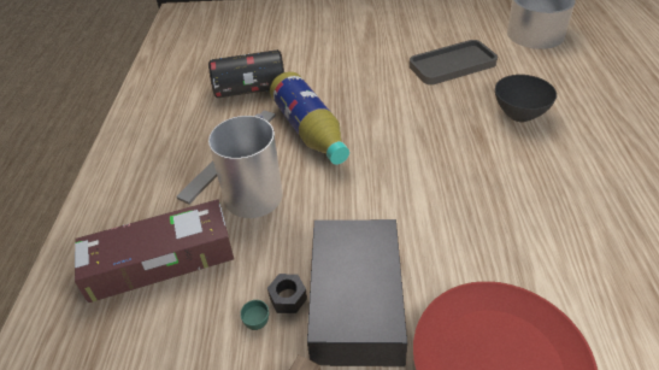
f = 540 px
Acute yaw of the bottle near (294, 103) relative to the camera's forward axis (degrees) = 24
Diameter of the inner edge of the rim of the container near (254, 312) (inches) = 1.2
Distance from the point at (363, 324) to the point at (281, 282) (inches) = 4.7
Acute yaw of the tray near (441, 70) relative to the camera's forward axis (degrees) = 71
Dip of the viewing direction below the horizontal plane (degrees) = 46
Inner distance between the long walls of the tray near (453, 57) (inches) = 2.6
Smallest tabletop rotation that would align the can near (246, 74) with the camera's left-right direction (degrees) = 11
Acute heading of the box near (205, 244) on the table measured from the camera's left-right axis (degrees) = 19
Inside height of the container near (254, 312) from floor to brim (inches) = 0.4
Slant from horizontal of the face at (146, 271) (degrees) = 90
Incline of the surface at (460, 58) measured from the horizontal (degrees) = 0
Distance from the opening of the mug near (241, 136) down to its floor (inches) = 4.2
